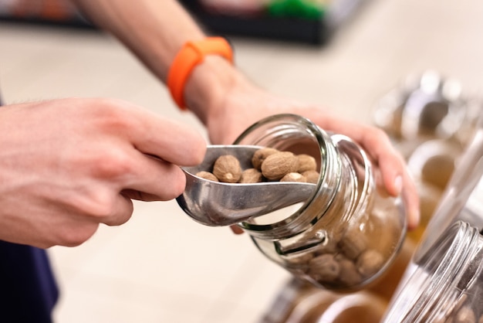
What's the distance to the whole nut at (279, 164) from the camera position?
A: 63.4 centimetres
B: 192.3 centimetres
C: 334.8 centimetres
D: 110.4 centimetres
=> A
What's the distance to the jar neck at (329, 171) from the camera position?
A: 62.8 centimetres
B: 17.9 centimetres
C: 9.5 centimetres
D: 33.5 centimetres
=> A
What's the distance to the orange rubber bracelet from the camera position?
A: 85.5 centimetres
B: 59.7 centimetres
=> A
What's the distance to the stainless steel scoop at (236, 195) from the camera position?
A: 59.4 centimetres
B: 98.0 centimetres
C: 36.1 centimetres
D: 21.9 centimetres
=> A
What's the distance to point (53, 147) from the camera position?
A: 55.0 centimetres
B: 31.8 centimetres
=> A
What's the distance to point (412, 134) from the camera position?
A: 455.8 centimetres
B: 155.9 centimetres
C: 266.5 centimetres
D: 91.1 centimetres
=> D
